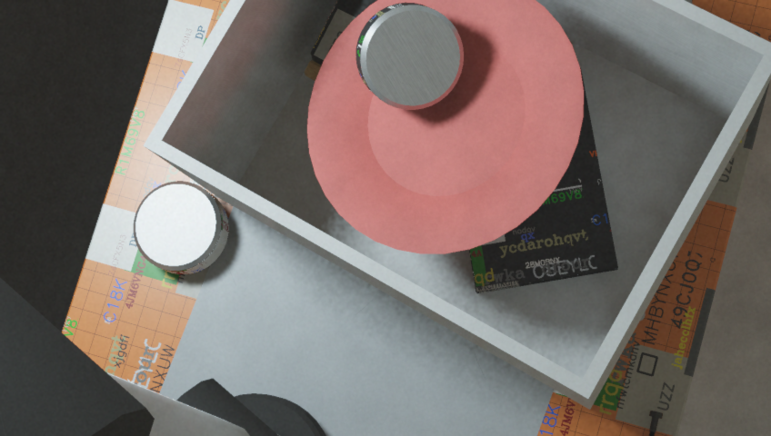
the plate at pixel (x=455, y=142) distance from lens ... 1120 millimeters
the point at (x=52, y=114)-the can at pixel (x=409, y=55) closer to camera ... the can at pixel (x=409, y=55)
the point at (x=297, y=10)/the point at (x=626, y=316) closer to camera ... the point at (x=626, y=316)
the point at (x=599, y=101) behind the point at (x=586, y=378) (depth) ... 255 millimeters
